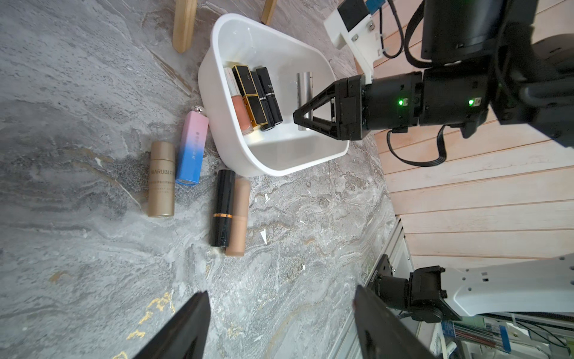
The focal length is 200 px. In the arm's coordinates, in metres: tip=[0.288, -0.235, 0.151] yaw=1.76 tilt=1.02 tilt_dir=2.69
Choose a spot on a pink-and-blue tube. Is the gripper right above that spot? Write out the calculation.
Pink-and-blue tube: pixel (191, 151)
Going straight down, the gripper lands at: (180, 273)
Error right in the picture ≈ -0.011 m (measured in the arm's xy plane; from this camera angle, the point appears right of the landing spot)
Error up in the picture ≈ 0.106 m
Picture right, in the arm's axes = (cos(yaw), sin(yaw)) = (cos(1.76), sin(1.76)) = (-0.188, 0.982)
Picture up, in the arm's axes = (-sin(yaw), cos(yaw)) = (-0.982, -0.188)
Move = error right × picture right + error up × picture up = -0.011 × (-0.188, 0.982) + 0.106 × (-0.982, -0.188) = (-0.102, -0.031) m
Goal = tip + move = (0.288, -0.235) + (-0.102, -0.031) = (0.186, -0.266) m
Length of the move = √((-0.102)² + (-0.031)²) = 0.107 m
Lined up (within 0.02 m)? 0.107 ≥ 0.02, so no
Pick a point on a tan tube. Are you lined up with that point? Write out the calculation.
Tan tube: pixel (238, 217)
Going straight down, the gripper lands at: (180, 273)
Error right in the picture ≈ 0.048 m
Error up in the picture ≈ 0.052 m
Picture right, in the arm's axes = (cos(yaw), sin(yaw)) = (cos(1.76), sin(1.76)) = (-0.188, 0.982)
Picture up, in the arm's axes = (-sin(yaw), cos(yaw)) = (-0.982, -0.188)
Move = error right × picture right + error up × picture up = 0.048 × (-0.188, 0.982) + 0.052 × (-0.982, -0.188) = (-0.060, 0.037) m
Goal = tip + move = (0.288, -0.235) + (-0.060, 0.037) = (0.228, -0.198) m
Length of the move = √((-0.060)² + 0.037²) = 0.070 m
Lined up (within 0.02 m)? 0.070 ≥ 0.02, so no
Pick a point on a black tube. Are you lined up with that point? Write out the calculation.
Black tube: pixel (223, 208)
Going straight down, the gripper lands at: (180, 273)
Error right in the picture ≈ 0.029 m
Error up in the picture ≈ 0.060 m
Picture right, in the arm's axes = (cos(yaw), sin(yaw)) = (cos(1.76), sin(1.76)) = (-0.188, 0.982)
Picture up, in the arm's axes = (-sin(yaw), cos(yaw)) = (-0.982, -0.188)
Move = error right × picture right + error up × picture up = 0.029 × (-0.188, 0.982) + 0.060 × (-0.982, -0.188) = (-0.064, 0.017) m
Goal = tip + move = (0.288, -0.235) + (-0.064, 0.017) = (0.224, -0.218) m
Length of the move = √((-0.064)² + 0.017²) = 0.066 m
Lined up (within 0.02 m)? 0.066 ≥ 0.02, so no
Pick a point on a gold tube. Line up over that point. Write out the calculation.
Gold tube: pixel (161, 178)
Going straight down, the gripper lands at: (180, 273)
Error right in the picture ≈ -0.033 m
Error up in the picture ≈ 0.076 m
Picture right, in the arm's axes = (cos(yaw), sin(yaw)) = (cos(1.76), sin(1.76)) = (-0.188, 0.982)
Picture up, in the arm's axes = (-sin(yaw), cos(yaw)) = (-0.982, -0.188)
Move = error right × picture right + error up × picture up = -0.033 × (-0.188, 0.982) + 0.076 × (-0.982, -0.188) = (-0.068, -0.047) m
Goal = tip + move = (0.288, -0.235) + (-0.068, -0.047) = (0.220, -0.282) m
Length of the move = √((-0.068)² + (-0.047)²) = 0.083 m
Lined up before moving (within 0.02 m)? 0.083 ≥ 0.02, so no
